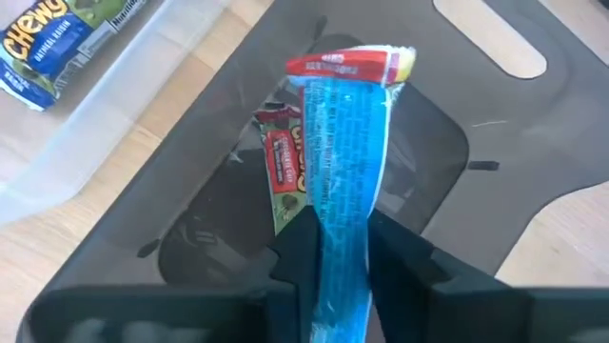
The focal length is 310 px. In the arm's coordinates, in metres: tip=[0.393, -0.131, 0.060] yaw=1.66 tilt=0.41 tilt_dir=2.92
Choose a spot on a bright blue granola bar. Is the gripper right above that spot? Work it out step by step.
Bright blue granola bar: pixel (344, 143)
Where the gripper would land: (333, 224)
Offset right in the image ≈ -0.001 m
Offset up in the image ≈ 0.025 m
Image right, in the arm's axes = (cos(yaw), sin(yaw)) = (cos(1.66), sin(1.66)) = (-0.089, 0.996)
Image up, in the arm's axes = (-sin(yaw), cos(yaw)) = (-0.996, -0.089)
Move = offset right * image right + offset up * image up = -0.001 * (-0.089, 0.996) + 0.025 * (-0.996, -0.089) = (-0.025, -0.003) m
New position = tip + move = (0.393, -0.131) + (-0.025, -0.003) = (0.368, -0.134) m
Distance to move = sqrt((-0.025)^2 + (-0.003)^2) = 0.025 m
Lined up (within 0.02 m)? 0.025 >= 0.02, so no
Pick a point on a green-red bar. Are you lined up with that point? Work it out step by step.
Green-red bar: pixel (281, 166)
Where the gripper would land: (333, 224)
Offset right in the image ≈ -0.015 m
Offset up in the image ≈ 0.021 m
Image right, in the arm's axes = (cos(yaw), sin(yaw)) = (cos(1.66), sin(1.66)) = (-0.089, 0.996)
Image up, in the arm's axes = (-sin(yaw), cos(yaw)) = (-0.996, -0.089)
Move = offset right * image right + offset up * image up = -0.015 * (-0.089, 0.996) + 0.021 * (-0.996, -0.089) = (-0.020, -0.017) m
New position = tip + move = (0.393, -0.131) + (-0.020, -0.017) = (0.373, -0.148) m
Distance to move = sqrt((-0.020)^2 + (-0.017)^2) = 0.026 m
Lined up (within 0.02 m)? 0.026 >= 0.02, so no
